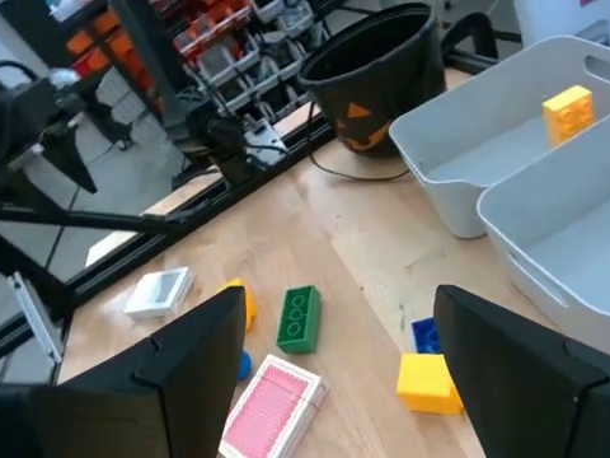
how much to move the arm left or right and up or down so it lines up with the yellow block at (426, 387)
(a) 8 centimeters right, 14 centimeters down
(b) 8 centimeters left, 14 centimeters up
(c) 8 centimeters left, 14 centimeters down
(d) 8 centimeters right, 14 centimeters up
(a) 8 centimeters right, 14 centimeters down
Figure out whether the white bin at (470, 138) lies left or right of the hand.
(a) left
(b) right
(b) right
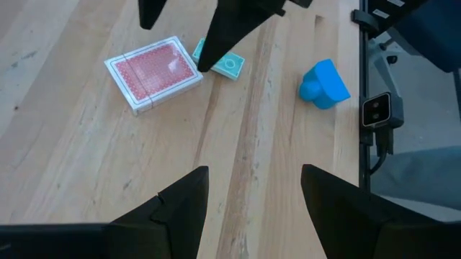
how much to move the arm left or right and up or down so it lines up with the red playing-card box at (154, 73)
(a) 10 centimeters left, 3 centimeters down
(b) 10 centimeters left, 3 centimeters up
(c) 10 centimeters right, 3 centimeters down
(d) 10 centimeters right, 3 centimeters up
(b) 10 centimeters left, 3 centimeters up
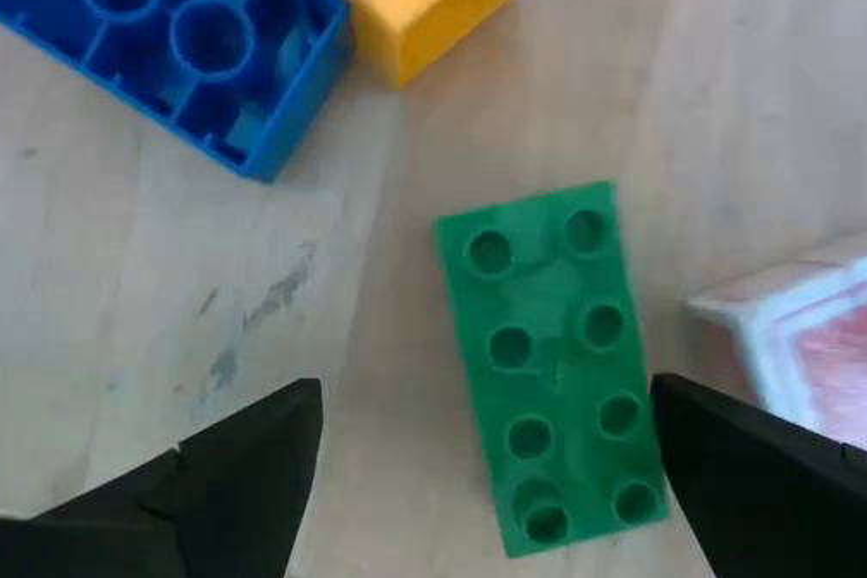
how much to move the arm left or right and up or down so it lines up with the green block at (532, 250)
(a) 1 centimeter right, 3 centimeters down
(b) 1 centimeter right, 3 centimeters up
(b) 1 centimeter right, 3 centimeters up
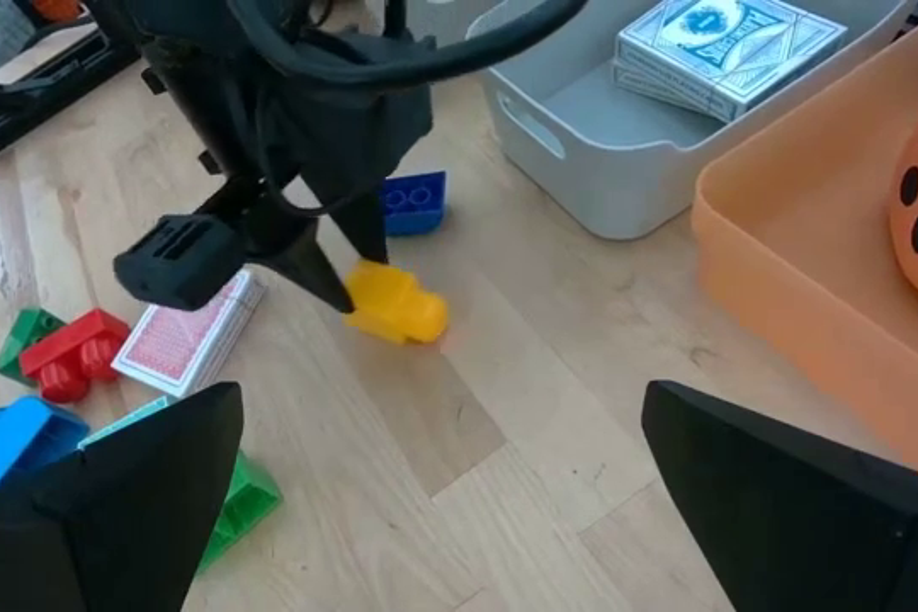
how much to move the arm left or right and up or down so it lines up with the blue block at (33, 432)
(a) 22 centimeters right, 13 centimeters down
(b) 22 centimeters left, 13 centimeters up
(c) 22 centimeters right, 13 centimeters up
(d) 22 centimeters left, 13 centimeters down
(d) 22 centimeters left, 13 centimeters down
